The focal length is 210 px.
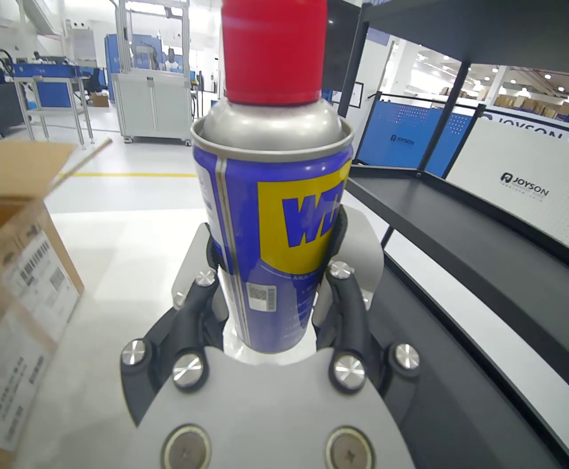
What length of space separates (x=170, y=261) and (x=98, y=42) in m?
6.062

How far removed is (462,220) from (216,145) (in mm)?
552

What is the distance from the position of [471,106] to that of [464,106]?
7.1 cm

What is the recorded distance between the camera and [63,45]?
3.643 meters

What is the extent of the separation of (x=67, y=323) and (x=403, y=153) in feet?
10.818

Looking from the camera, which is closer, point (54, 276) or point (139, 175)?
point (54, 276)

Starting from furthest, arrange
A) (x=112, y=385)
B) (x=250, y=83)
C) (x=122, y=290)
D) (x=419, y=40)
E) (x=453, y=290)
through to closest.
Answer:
(x=453, y=290) → (x=419, y=40) → (x=122, y=290) → (x=112, y=385) → (x=250, y=83)

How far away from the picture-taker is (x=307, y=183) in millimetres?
68

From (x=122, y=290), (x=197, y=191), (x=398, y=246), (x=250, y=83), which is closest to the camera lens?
(x=250, y=83)

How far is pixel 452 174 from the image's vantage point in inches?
86.55

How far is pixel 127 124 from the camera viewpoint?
9.455 feet

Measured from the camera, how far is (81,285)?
29.9cm

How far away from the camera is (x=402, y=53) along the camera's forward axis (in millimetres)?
2989

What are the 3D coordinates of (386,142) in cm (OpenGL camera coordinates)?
(156.3, 115.3, -290.7)

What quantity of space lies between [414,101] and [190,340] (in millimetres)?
3435

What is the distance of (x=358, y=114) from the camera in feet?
9.942

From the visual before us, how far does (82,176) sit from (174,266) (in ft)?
7.781

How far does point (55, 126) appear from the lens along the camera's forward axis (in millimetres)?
2974

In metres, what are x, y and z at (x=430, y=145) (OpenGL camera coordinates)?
(0.490, 0.249, -0.636)

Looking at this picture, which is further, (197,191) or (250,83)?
(197,191)

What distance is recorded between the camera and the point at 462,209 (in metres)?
0.488

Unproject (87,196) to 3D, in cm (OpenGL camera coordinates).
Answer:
(-155.3, 23.3, -170.4)

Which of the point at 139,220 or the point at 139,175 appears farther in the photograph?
the point at 139,175
